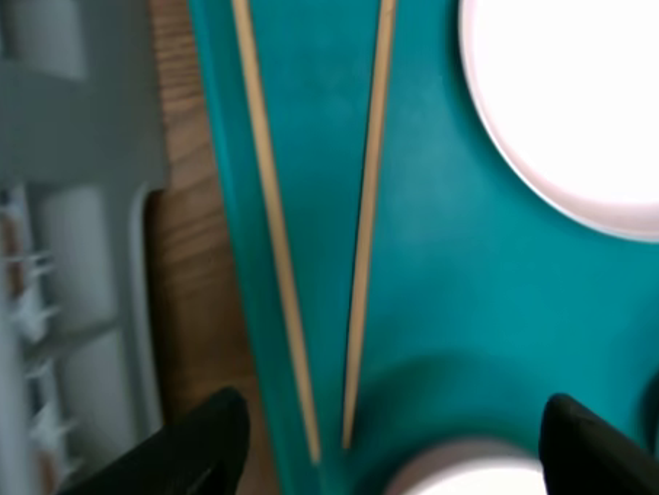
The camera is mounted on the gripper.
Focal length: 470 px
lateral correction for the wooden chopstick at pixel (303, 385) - left
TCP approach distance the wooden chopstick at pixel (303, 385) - 10.4cm
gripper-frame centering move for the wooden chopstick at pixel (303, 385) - left by 4.4cm, then down by 8.8cm
